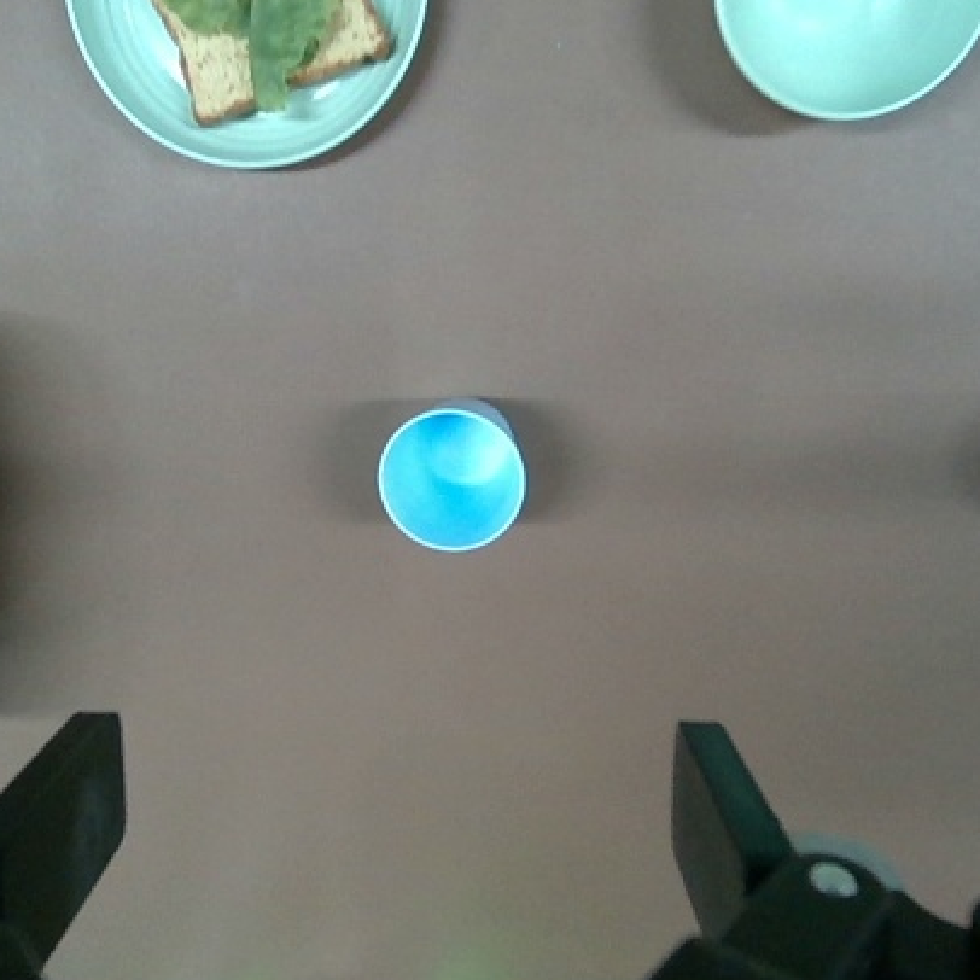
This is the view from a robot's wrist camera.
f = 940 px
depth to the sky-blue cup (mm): 572
